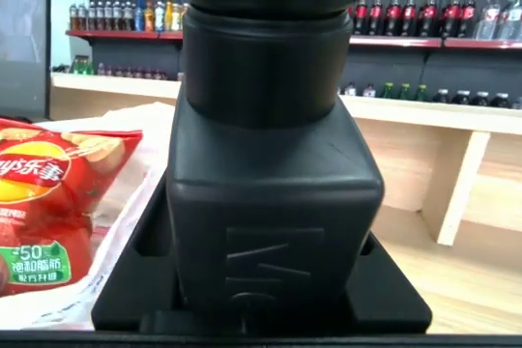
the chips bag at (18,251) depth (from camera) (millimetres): 240
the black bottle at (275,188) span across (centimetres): 3.7
